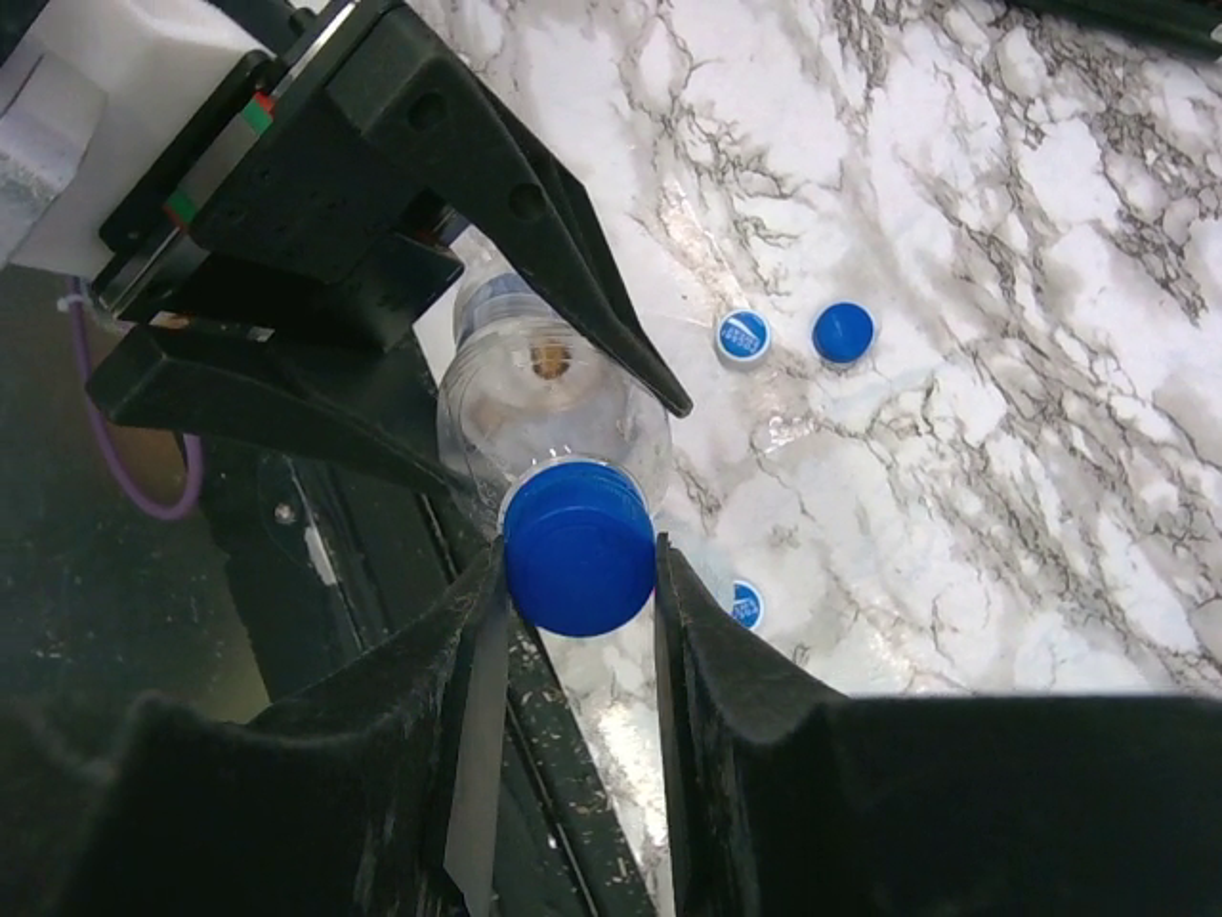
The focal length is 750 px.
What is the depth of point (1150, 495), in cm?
37.2
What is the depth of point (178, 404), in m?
0.156
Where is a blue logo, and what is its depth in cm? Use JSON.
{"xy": [745, 333], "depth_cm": 39.3}
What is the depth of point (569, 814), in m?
0.412
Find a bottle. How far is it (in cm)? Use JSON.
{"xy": [554, 440], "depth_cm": 17.7}
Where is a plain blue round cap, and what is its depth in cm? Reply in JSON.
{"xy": [579, 530], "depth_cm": 13.9}
